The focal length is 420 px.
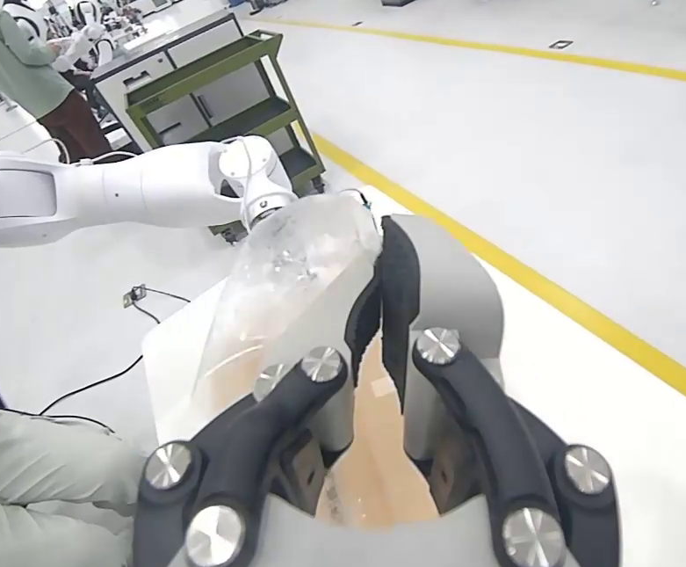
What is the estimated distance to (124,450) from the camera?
1.000m

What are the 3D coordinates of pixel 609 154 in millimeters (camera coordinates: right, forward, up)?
(1090, 1591, 526)

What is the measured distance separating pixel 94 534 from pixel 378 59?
130.63 inches

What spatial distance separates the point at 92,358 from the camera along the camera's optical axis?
1.979 m

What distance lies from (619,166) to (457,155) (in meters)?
0.737

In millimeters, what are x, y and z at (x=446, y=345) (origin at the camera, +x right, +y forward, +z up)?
(20, 86, -13)

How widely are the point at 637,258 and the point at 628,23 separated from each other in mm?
2012

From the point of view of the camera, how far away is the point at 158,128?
1976 millimetres

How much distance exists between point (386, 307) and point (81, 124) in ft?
9.870

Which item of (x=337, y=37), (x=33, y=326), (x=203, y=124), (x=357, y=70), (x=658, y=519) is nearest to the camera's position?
(x=658, y=519)

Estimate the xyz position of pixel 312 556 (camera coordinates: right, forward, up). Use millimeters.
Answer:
(-5, 60, -38)

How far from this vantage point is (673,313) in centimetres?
108.4

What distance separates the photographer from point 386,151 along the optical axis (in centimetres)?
223.3

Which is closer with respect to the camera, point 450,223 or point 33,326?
point 450,223

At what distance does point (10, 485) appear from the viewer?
89.1cm

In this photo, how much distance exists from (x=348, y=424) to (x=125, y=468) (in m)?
1.080

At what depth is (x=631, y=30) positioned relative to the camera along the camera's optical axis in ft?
7.173

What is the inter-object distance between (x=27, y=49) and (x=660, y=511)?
10.005 feet

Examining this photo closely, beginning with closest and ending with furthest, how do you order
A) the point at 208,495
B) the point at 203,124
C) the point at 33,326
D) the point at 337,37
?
the point at 208,495
the point at 203,124
the point at 33,326
the point at 337,37

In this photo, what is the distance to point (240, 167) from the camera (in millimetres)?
556

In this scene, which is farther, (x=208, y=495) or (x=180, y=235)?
(x=180, y=235)

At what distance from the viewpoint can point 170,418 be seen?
0.741 metres

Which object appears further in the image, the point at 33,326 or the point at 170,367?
the point at 33,326
